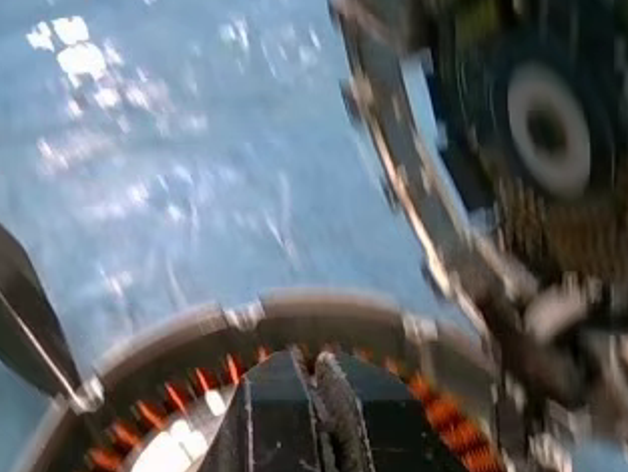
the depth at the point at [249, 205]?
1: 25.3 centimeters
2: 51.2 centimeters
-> 1: 25.3 centimeters
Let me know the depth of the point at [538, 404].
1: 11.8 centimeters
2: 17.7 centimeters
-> 1: 11.8 centimeters
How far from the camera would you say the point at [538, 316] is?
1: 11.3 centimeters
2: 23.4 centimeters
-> 1: 11.3 centimeters
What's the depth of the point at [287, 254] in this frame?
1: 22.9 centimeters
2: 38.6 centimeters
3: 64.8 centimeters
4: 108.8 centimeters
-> 1: 22.9 centimeters
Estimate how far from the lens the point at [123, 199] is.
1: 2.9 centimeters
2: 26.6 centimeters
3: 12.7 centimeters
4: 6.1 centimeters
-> 2: 26.6 centimeters
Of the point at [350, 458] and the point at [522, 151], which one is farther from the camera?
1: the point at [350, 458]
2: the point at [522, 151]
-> 2: the point at [522, 151]
